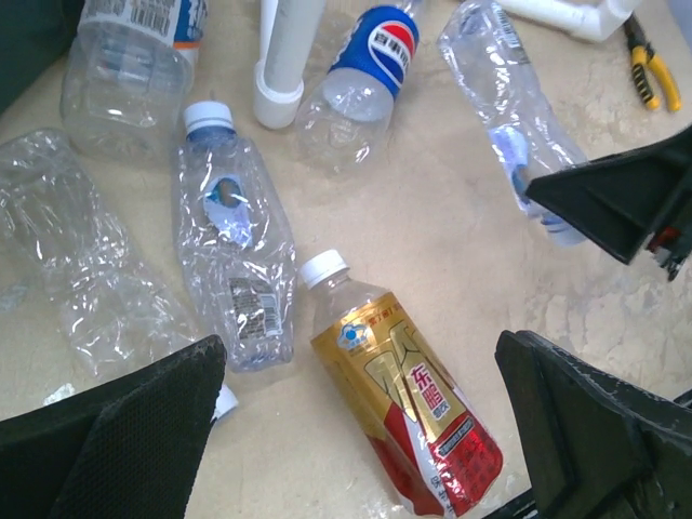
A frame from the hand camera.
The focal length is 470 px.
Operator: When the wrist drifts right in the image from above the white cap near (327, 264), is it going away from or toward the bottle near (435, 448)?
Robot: toward
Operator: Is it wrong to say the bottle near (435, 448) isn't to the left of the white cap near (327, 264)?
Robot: no
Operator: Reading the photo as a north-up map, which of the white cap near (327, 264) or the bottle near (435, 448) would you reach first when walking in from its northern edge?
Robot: the white cap
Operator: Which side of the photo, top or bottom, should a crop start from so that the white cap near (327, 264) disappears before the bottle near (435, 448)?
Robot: top
